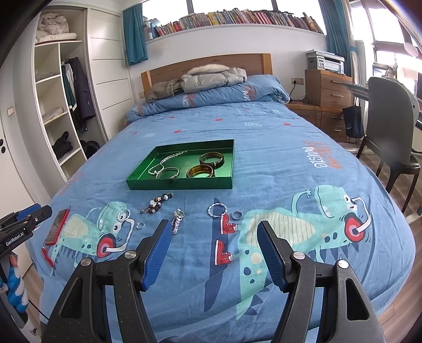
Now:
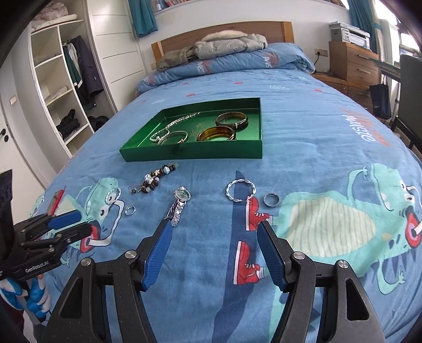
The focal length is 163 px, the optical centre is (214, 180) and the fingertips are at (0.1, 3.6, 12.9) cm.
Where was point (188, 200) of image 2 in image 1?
[183, 217]
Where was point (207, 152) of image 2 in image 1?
[194, 185]
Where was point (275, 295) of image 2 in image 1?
[240, 268]
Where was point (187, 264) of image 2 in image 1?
[186, 255]
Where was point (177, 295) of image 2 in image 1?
[180, 275]
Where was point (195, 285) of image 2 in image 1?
[191, 267]
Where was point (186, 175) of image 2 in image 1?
[180, 201]
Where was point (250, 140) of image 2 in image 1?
[224, 177]
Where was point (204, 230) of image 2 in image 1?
[195, 235]
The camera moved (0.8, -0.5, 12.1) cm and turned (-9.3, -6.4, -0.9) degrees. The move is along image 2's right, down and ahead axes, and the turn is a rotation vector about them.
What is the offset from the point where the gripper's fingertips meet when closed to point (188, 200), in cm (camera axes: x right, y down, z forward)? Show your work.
Match in image 1: (183, 217)
Lens distortion: too large to triangulate
Estimated depth ≈ 22.2 cm
Right of the camera = (x − centre x) × depth / focal length = (188 − 214) × 22.2 / 163 = -3.5 cm
Down from the camera = (y − centre y) × depth / focal length = (200 − 180) × 22.2 / 163 = 2.7 cm
Offset = (right, down, depth) − fingertips = (-3.5, 2.7, 22.2) − (0.1, 3.6, 12.9) = (-3.6, -0.9, 9.3) cm
Between the fingers? no
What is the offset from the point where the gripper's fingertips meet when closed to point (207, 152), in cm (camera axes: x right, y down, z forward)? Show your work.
Match in image 1: (194, 185)
Lens distortion: small
With the camera's turn undone = (194, 185) rotated by (9.3, 6.4, 0.9) degrees = (212, 158)
Parallax in y = 158 − 152 = 6 px, too small to triangulate
Estimated depth ≈ 26.8 cm
Right of the camera = (x − centre x) × depth / focal length = (207 − 214) × 26.8 / 163 = -1.2 cm
Down from the camera = (y − centre y) × depth / focal length = (152 − 180) × 26.8 / 163 = -4.6 cm
Offset = (right, down, depth) − fingertips = (-1.2, -4.6, 26.8) − (0.1, 3.6, 12.9) = (-1.3, -8.2, 13.9) cm
Between the fingers? no
